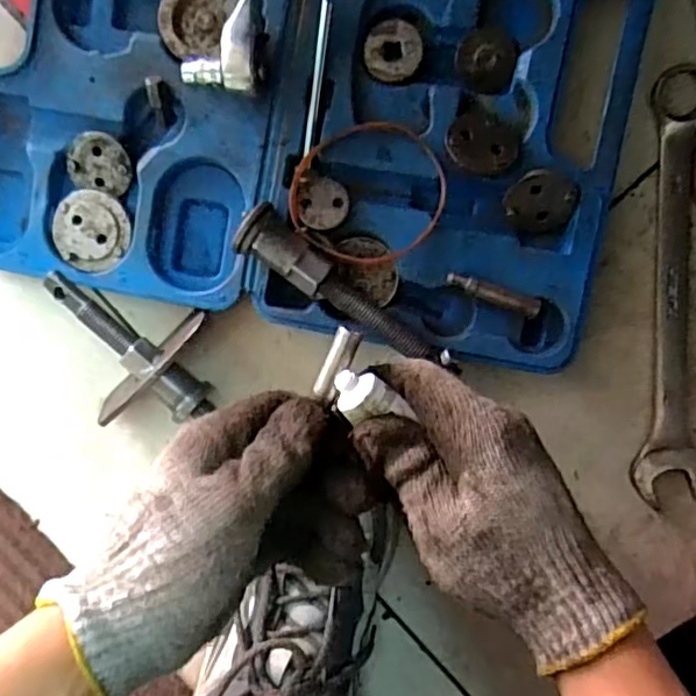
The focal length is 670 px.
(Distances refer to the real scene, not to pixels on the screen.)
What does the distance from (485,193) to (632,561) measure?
247mm

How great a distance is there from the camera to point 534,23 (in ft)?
1.232

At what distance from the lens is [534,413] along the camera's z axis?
42.3 centimetres

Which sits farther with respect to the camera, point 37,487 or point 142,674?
point 37,487

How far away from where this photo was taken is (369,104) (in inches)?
15.61

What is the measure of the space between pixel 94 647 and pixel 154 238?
0.247m

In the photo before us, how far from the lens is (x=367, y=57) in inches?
15.49

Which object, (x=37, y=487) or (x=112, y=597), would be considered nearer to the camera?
(x=112, y=597)

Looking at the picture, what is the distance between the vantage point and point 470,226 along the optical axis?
0.392m

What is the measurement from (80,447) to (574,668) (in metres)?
0.334

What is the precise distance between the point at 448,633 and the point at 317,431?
21.6cm

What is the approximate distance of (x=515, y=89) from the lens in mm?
388

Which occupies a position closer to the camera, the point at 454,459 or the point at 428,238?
the point at 454,459

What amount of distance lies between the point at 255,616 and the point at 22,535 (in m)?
0.189

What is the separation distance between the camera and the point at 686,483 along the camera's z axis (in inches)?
16.15

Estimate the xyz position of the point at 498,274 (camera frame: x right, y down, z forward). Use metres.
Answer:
(0.088, -0.043, 0.391)

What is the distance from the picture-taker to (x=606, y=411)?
41.4cm

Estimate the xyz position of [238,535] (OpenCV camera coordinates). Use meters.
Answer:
(-0.044, 0.075, 0.268)

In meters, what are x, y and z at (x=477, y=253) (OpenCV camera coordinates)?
(0.076, -0.055, 0.393)

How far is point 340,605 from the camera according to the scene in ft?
1.237

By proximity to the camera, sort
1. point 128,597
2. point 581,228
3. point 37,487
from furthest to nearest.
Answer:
point 37,487 → point 581,228 → point 128,597

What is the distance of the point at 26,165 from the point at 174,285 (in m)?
0.123

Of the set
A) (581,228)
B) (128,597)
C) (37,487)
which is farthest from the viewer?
(37,487)
